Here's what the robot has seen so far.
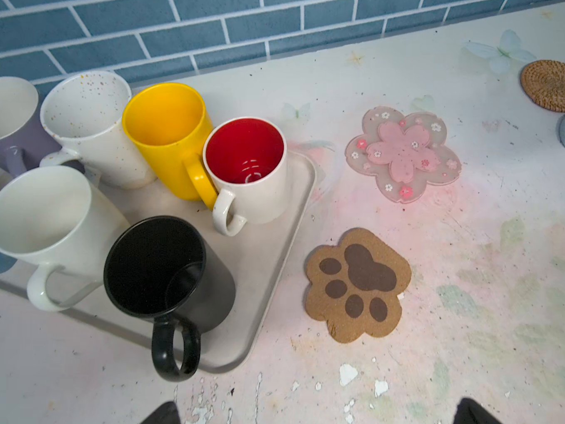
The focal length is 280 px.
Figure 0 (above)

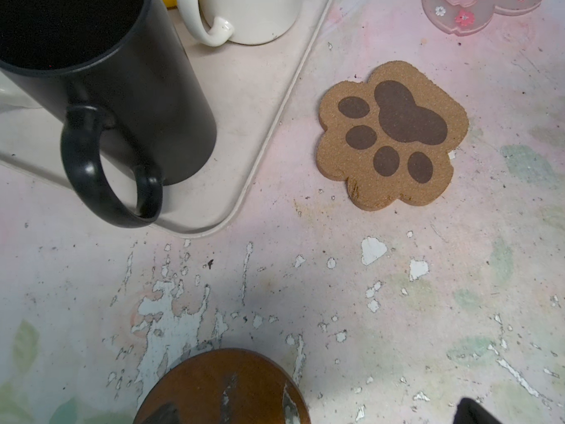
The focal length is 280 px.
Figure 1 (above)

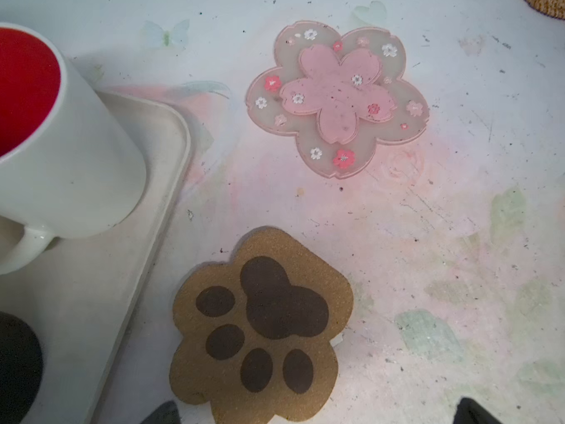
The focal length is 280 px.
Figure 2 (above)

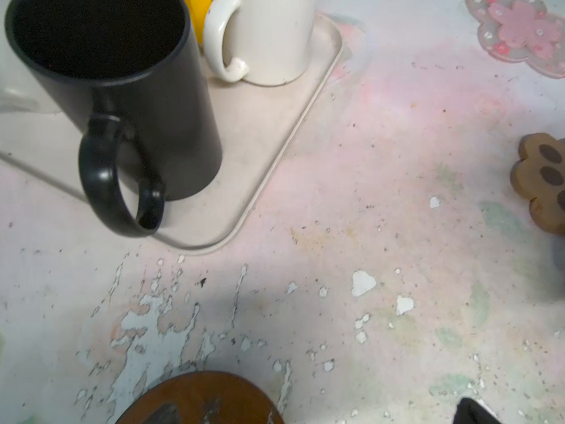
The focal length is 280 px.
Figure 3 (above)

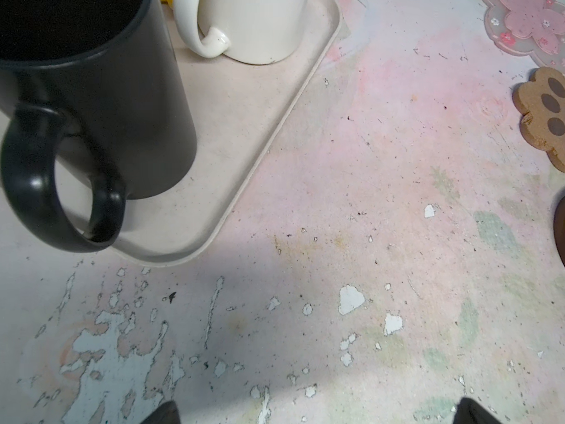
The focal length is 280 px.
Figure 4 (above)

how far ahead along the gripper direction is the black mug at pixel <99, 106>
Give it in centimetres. 5.9 centimetres
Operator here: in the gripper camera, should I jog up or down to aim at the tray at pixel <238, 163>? up
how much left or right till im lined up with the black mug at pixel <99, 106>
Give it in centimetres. left 8.6 centimetres
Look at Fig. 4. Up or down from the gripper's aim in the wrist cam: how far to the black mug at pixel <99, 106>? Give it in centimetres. up 8.3 centimetres
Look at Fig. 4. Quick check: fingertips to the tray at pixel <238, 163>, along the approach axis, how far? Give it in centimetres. 14.3 centimetres
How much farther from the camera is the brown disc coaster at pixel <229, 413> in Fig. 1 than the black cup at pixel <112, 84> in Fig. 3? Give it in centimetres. 4.7 centimetres
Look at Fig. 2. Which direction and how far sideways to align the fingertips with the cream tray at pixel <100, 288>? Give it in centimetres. left 14.6 centimetres
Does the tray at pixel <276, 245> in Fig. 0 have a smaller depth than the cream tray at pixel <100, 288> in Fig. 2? no
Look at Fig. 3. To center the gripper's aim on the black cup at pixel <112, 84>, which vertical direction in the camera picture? up
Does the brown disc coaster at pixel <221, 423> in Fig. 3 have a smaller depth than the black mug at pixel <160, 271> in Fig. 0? yes
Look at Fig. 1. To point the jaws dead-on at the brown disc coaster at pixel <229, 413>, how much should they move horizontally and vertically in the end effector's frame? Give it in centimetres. left 5.3 centimetres; down 7.5 centimetres
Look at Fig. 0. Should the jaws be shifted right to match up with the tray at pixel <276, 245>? no
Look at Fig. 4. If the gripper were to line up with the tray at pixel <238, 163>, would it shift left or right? left
